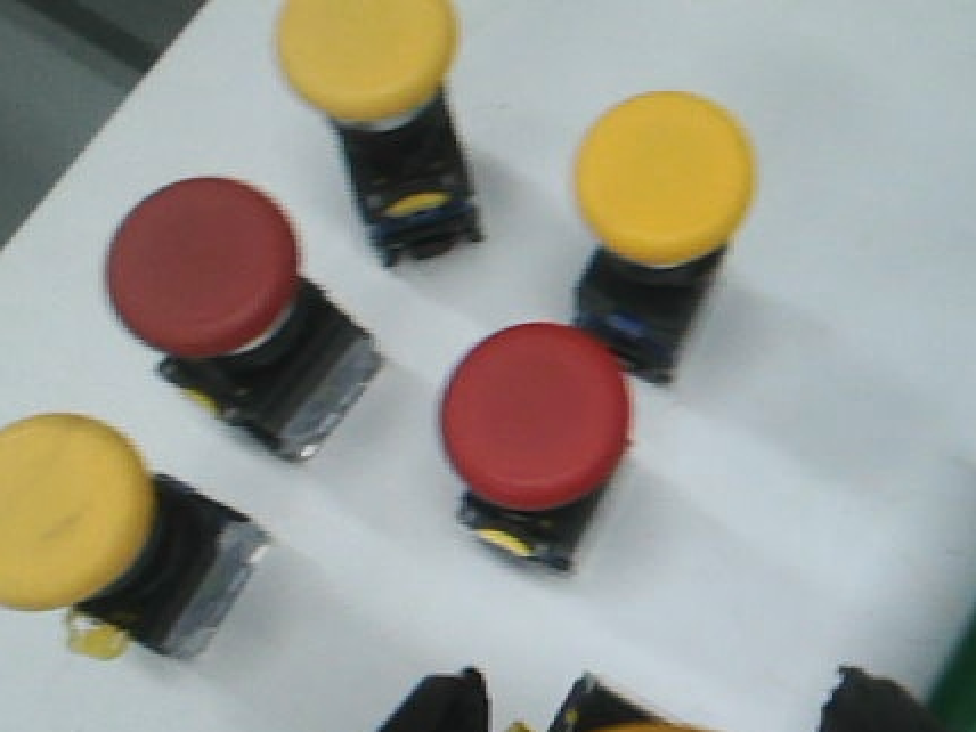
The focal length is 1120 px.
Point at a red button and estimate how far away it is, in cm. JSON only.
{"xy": [206, 256], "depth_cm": 22.4}
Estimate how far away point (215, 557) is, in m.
0.261
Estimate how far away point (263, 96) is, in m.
0.316
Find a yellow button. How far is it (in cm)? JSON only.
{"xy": [49, 511], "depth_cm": 21.2}
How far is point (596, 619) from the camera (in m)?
0.284
